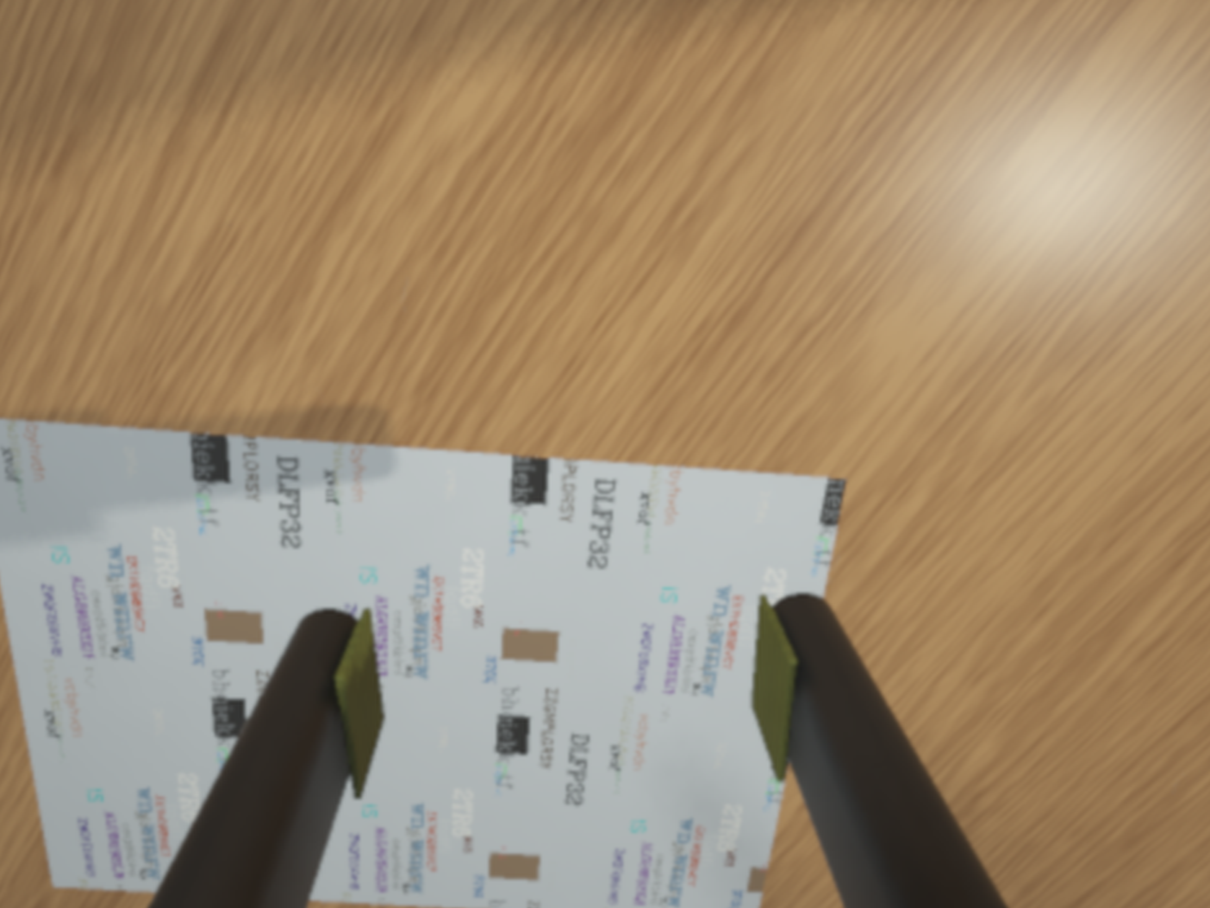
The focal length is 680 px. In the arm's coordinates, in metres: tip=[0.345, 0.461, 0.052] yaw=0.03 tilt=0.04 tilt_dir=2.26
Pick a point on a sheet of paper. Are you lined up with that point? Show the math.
Sheet of paper: pixel (489, 642)
Spot straight below the gripper: (570, 421)
Gap right in the picture: about -0.032 m
Gap up in the picture: about -0.087 m
Picture right, in the arm's axes = (cos(yaw), sin(yaw)) = (cos(0.03), sin(0.03)) = (1.000, 0.030)
Picture up, in the arm's axes = (-sin(yaw), cos(yaw)) = (-0.030, 1.000)
Move = gap right * picture right + gap up * picture up = -0.032 * (1.000, 0.030) + (-0.087) * (-0.030, 1.000) = (-0.029, -0.088) m
Goal = tip + move = (0.345, 0.461) + (-0.029, -0.088) = (0.316, 0.373) m
Distance to move = sqrt((-0.029)^2 + (-0.088)^2) = 0.093 m
Lined up (within 0.02 m)? 0.093 >= 0.02, so no
